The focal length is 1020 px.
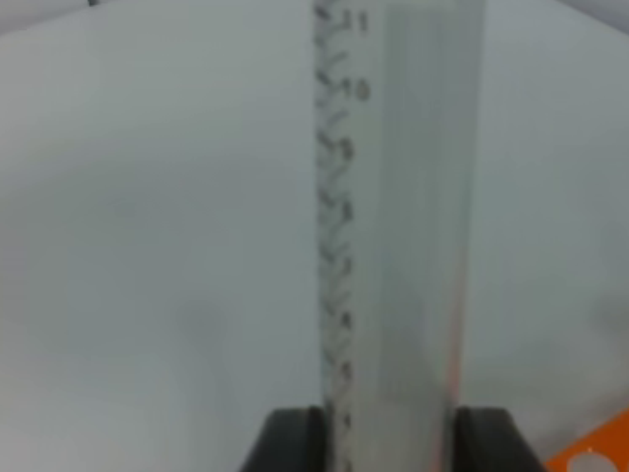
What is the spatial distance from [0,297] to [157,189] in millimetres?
102

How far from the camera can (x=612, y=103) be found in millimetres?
599

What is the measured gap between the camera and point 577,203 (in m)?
0.530

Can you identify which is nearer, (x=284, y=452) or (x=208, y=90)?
(x=284, y=452)

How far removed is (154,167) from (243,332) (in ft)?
0.455

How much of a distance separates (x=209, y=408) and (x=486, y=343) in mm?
125

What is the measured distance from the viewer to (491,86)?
0.618 meters

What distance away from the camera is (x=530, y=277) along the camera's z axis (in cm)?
48.8

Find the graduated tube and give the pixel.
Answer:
(393, 186)

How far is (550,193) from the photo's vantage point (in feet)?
1.761

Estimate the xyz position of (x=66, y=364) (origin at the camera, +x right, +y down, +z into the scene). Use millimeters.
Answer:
(-108, 56, 457)

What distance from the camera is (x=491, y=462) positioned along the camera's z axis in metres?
0.101

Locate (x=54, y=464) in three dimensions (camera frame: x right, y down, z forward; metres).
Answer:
(-0.026, 0.023, 0.107)

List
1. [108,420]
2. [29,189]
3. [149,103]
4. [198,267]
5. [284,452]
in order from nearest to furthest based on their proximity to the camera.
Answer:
[284,452], [108,420], [198,267], [29,189], [149,103]

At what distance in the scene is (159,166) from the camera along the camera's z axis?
1.859 feet

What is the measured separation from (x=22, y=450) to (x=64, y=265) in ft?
1.350

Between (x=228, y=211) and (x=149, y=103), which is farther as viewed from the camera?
(x=149, y=103)

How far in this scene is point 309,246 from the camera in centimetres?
51.1
